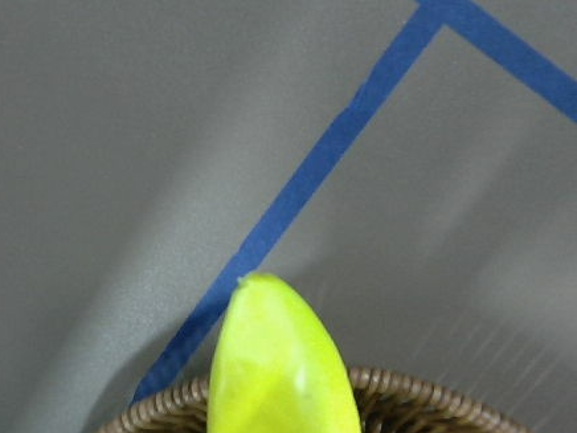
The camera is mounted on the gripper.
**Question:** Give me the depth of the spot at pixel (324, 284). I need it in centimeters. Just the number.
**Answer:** 22.8

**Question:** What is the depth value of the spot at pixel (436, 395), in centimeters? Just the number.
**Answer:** 19.3

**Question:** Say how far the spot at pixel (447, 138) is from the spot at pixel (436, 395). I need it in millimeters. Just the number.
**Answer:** 86

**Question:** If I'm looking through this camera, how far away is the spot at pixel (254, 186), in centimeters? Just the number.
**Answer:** 21.9

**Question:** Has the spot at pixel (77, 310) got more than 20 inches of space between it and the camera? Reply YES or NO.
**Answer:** NO

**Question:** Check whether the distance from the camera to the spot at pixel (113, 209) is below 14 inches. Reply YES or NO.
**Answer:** YES

